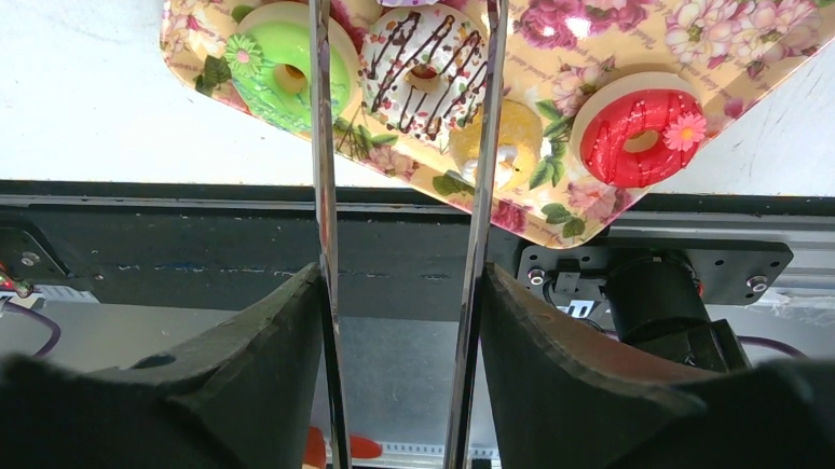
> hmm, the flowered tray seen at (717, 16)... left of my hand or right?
right
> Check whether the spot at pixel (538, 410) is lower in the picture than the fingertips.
yes
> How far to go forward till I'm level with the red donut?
about 10.9 centimetres
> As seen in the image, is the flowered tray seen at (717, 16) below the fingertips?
no
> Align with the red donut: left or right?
right
